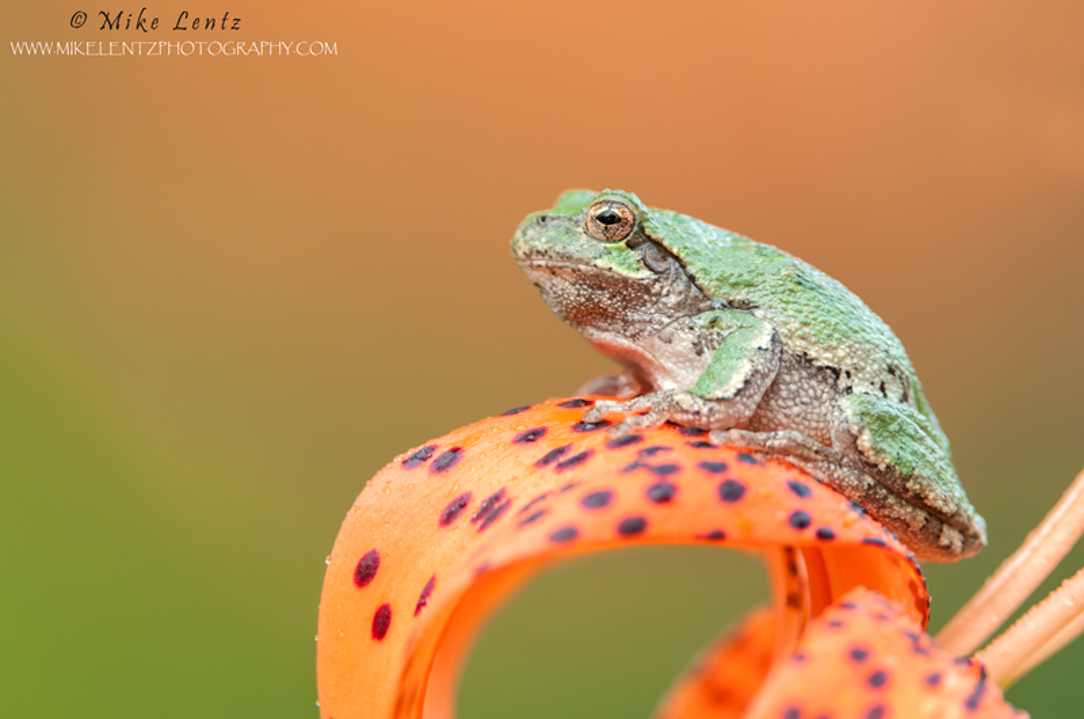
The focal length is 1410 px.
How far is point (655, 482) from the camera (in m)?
0.069
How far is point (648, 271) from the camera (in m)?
0.097
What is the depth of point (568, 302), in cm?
9.8
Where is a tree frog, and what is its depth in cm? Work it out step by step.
Position in the image: (748, 356)
Opposite edges: (533, 214), (984, 523)
Size in pixels = √((984 − 533)² + (523 − 214)²) = 547 px
Actual size ≈ 3.5 cm
Depth = focal length × actual size ÷ size in pixels = 1410 × 3.5 ÷ 547 = 9.0 cm
